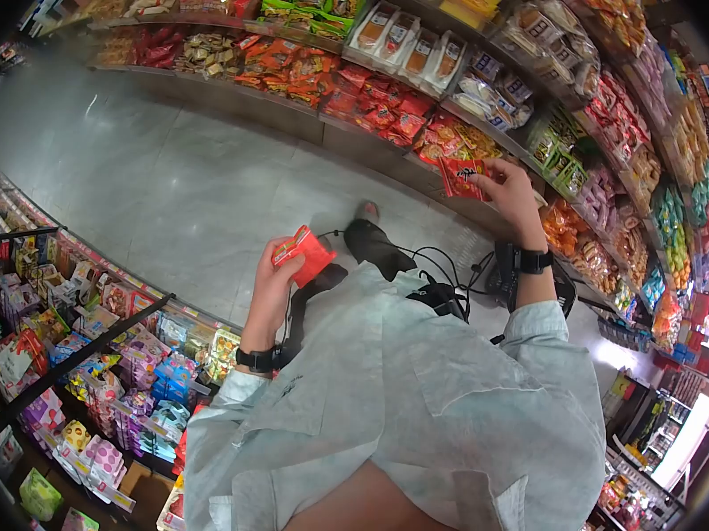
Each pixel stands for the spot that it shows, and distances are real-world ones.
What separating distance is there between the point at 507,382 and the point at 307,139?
1.355 meters

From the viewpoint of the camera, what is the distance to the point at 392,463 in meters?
0.157

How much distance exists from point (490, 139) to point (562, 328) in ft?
2.335

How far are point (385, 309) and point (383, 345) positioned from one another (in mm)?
66

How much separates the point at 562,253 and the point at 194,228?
1.838m

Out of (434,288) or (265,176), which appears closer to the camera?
(434,288)

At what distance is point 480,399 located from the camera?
0.785 ft

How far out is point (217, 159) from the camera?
126.6 cm

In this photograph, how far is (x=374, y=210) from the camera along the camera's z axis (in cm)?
133.0

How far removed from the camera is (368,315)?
41.2cm

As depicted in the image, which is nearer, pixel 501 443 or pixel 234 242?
pixel 501 443

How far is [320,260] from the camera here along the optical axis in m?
0.430

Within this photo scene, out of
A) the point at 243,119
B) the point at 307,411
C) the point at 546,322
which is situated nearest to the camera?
the point at 307,411

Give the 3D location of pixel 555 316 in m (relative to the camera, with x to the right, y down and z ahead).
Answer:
(0.304, 0.077, 0.324)

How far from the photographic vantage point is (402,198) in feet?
4.797

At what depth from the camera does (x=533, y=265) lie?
351 mm

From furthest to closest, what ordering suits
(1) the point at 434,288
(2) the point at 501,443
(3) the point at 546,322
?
(1) the point at 434,288 → (3) the point at 546,322 → (2) the point at 501,443

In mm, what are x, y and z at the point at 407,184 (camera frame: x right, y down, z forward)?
(293, -450, 1439)

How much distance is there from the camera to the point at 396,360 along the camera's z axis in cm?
32.7

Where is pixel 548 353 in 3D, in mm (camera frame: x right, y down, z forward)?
(273, 124, 296)

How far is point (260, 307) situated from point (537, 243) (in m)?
0.429

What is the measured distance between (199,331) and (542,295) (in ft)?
4.528

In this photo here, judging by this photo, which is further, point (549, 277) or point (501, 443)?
point (549, 277)
